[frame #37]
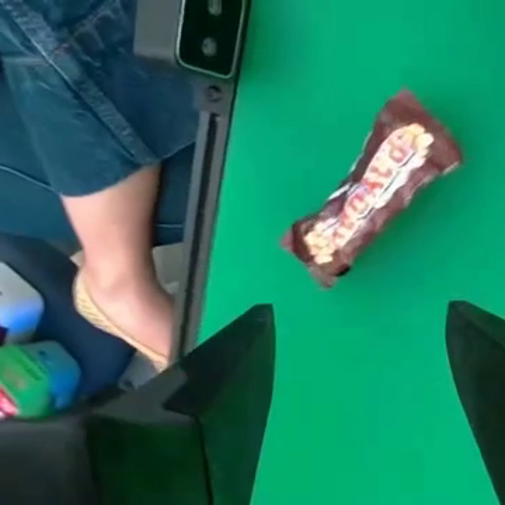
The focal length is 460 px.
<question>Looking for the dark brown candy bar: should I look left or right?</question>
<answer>Right</answer>
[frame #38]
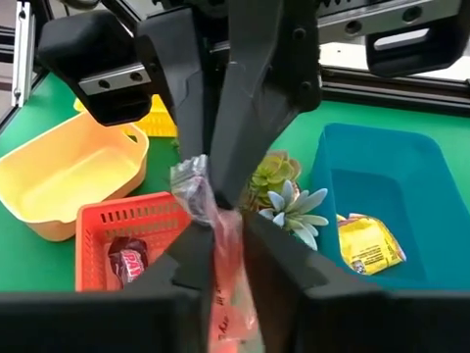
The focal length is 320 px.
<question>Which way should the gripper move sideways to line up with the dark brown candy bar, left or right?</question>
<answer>Left</answer>
